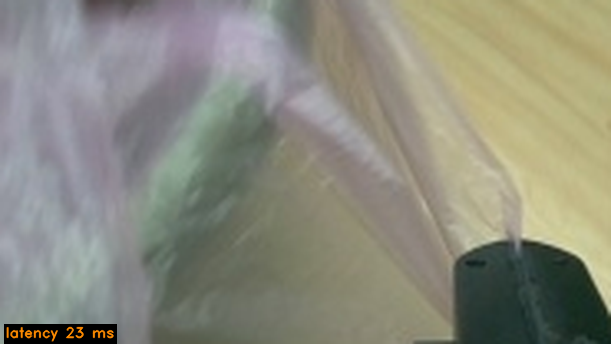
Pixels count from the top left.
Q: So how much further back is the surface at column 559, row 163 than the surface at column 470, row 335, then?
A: Roughly 26.9 centimeters.
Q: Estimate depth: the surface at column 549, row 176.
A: Roughly 34.6 centimeters.
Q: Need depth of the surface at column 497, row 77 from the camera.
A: Roughly 40.8 centimeters.
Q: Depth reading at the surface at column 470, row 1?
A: Roughly 46.6 centimeters.
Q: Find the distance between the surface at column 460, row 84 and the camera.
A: Roughly 40.9 centimeters.
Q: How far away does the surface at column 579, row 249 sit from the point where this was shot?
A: Roughly 31.2 centimeters.
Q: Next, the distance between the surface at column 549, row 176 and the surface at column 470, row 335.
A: Roughly 28.3 centimeters.
